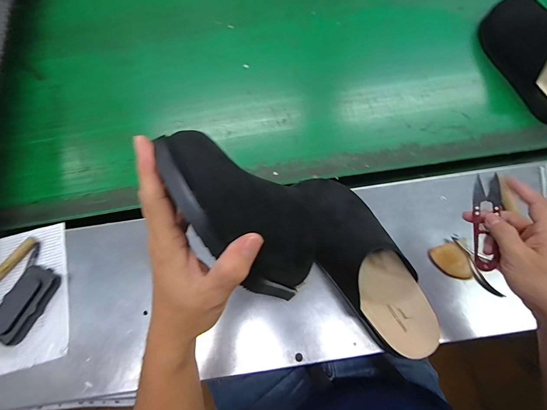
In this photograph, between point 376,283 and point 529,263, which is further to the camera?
point 376,283

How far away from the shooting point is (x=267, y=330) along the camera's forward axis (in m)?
0.568

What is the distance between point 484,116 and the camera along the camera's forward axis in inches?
22.46

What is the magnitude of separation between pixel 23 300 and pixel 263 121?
473 mm

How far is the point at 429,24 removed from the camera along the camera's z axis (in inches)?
26.76

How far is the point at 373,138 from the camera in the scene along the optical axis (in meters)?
0.548

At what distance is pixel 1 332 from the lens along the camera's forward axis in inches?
15.52

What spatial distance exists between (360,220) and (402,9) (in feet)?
1.874

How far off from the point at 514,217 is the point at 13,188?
75.7 cm

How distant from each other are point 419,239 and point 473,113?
28.3 centimetres

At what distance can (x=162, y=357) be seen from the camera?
23.1cm

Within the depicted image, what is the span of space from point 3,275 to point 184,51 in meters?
0.533

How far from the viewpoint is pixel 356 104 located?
1.903 feet

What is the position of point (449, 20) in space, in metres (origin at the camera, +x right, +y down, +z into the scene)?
(0.378, -0.398, 0.660)

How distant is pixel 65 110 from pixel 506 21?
882 mm

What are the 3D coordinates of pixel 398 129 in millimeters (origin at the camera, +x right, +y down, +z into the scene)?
(228, -137, 552)

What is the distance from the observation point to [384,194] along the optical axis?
490mm

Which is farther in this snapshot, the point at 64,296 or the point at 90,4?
the point at 90,4

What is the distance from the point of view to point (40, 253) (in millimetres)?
453

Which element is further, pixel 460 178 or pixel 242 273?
pixel 460 178

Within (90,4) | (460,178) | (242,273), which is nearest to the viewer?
(242,273)

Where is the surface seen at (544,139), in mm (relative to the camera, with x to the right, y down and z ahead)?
(476, -115, 537)

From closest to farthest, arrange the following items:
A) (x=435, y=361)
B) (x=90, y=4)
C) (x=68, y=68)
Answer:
(x=435, y=361)
(x=68, y=68)
(x=90, y=4)
